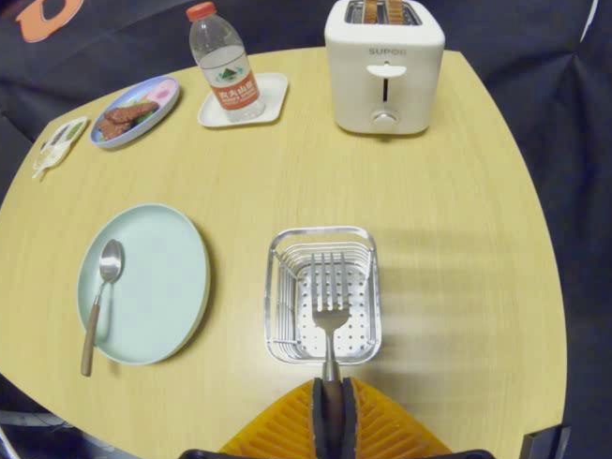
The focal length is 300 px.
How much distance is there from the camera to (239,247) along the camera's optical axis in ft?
1.06

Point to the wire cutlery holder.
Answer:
[294,348]

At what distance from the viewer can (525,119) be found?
0.65 metres

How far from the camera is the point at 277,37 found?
1.896 feet

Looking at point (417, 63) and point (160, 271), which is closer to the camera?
point (417, 63)

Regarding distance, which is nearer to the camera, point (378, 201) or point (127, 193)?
point (378, 201)

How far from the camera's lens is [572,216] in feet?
1.80

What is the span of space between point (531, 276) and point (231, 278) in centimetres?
32.0

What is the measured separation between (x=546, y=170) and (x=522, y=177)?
21.04 inches

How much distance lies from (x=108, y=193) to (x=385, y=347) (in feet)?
1.51

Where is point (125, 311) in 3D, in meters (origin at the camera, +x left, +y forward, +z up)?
(0.221, 0.302, -0.105)

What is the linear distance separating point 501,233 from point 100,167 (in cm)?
62.1

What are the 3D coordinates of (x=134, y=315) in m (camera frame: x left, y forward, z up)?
(0.204, 0.298, -0.108)

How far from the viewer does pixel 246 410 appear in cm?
24.1

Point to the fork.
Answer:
[329,321]

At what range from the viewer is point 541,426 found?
0.546ft

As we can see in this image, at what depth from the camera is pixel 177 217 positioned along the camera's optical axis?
324 mm

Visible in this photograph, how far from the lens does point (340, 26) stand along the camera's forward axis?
24.2 cm
